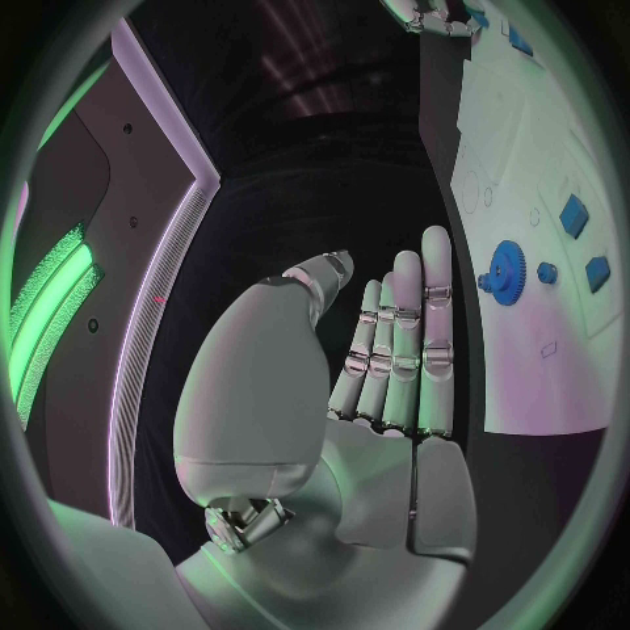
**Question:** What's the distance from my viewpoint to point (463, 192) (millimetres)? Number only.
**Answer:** 243

